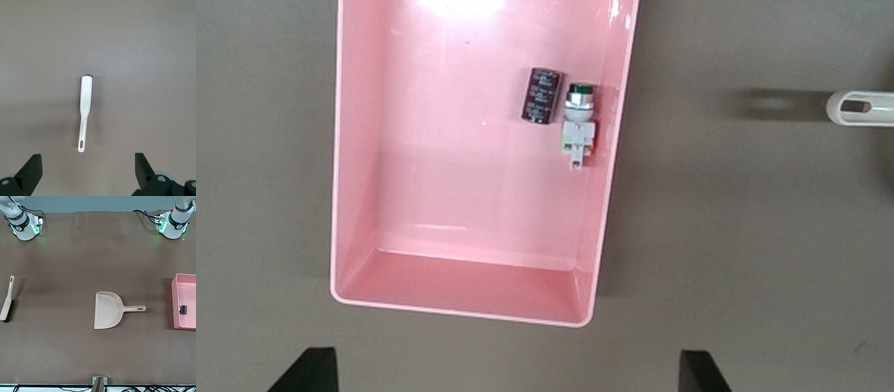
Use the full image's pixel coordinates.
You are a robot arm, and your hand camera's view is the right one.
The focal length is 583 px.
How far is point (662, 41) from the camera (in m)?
0.578
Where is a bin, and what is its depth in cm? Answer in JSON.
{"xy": [459, 114], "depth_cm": 59.5}
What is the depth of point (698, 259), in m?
0.631
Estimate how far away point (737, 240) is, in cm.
62.6
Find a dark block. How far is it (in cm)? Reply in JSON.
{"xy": [541, 96], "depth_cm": 57.3}
